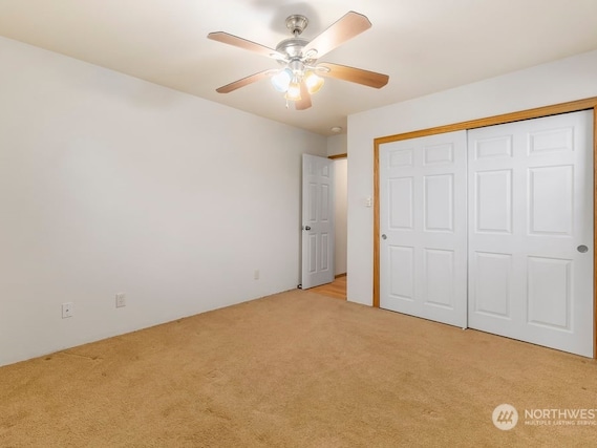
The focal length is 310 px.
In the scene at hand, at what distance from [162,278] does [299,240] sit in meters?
2.12

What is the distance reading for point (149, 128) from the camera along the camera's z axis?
294 centimetres

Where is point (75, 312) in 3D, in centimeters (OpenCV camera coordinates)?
(-189, 75, 251)

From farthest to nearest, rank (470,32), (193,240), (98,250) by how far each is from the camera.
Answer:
1. (193,240)
2. (98,250)
3. (470,32)

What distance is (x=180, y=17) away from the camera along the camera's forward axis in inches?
76.7

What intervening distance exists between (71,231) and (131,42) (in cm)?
158

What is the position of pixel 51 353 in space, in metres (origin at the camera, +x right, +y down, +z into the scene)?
(-1.98, 1.03, 2.37)

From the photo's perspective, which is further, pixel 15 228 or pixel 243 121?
pixel 243 121

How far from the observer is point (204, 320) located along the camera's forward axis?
3.20 m

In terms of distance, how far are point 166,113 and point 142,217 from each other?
109 centimetres

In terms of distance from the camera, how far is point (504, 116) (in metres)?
2.88

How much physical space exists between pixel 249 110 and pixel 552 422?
12.5 feet

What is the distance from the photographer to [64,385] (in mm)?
1958

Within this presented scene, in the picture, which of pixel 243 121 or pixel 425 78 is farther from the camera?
pixel 243 121

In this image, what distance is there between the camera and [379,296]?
375 centimetres

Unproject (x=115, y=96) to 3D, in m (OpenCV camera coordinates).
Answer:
(-1.67, -1.16, 2.71)

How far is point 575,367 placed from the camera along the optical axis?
2364 mm

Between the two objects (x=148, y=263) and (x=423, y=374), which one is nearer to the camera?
(x=423, y=374)

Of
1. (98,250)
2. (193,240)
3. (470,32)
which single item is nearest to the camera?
(470,32)

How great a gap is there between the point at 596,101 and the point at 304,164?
9.98 ft

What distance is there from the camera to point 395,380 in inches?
84.3

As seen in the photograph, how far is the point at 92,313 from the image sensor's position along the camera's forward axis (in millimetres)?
2614

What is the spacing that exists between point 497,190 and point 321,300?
7.56ft
